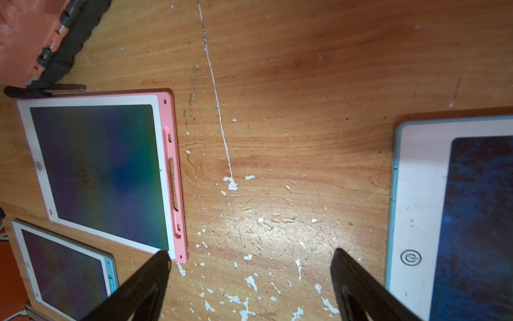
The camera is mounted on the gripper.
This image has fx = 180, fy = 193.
camera image wise should i go up or down to be aiming at the blue-edged tablet seen at (72, 272)
Reply in plain English. Answer: Shift down, then it points at the blue-edged tablet seen at (72, 272).
left or right of the gripper, the blue-edged tablet seen at (72, 272)? Reply in plain English. Answer: Easy: left.
